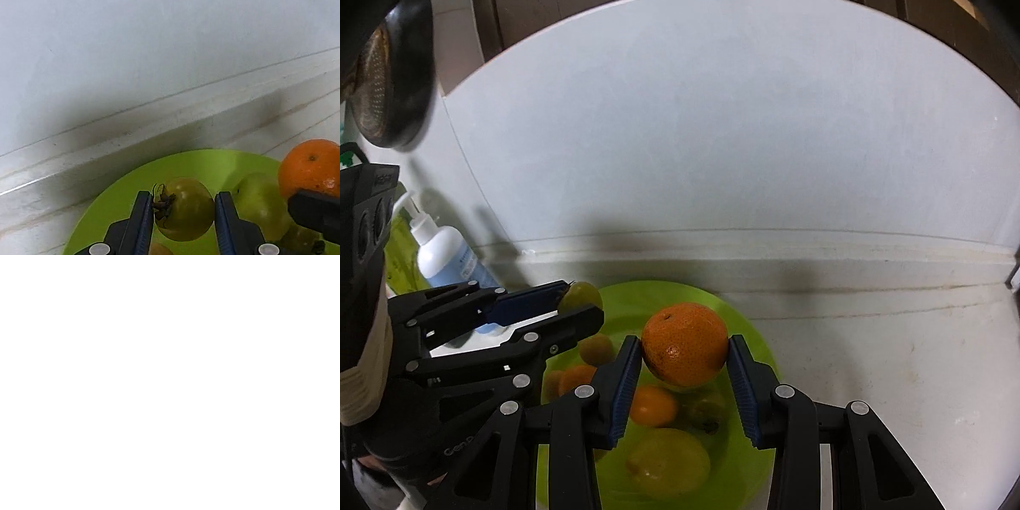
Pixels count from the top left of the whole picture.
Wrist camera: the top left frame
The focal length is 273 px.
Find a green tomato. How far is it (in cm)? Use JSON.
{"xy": [185, 213], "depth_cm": 11.0}
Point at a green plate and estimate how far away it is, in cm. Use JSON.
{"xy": [116, 206], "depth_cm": 18.2}
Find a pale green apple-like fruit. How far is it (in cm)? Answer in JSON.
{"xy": [263, 210], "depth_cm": 15.5}
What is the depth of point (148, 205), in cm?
10.7
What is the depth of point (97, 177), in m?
0.194
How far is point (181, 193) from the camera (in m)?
0.113
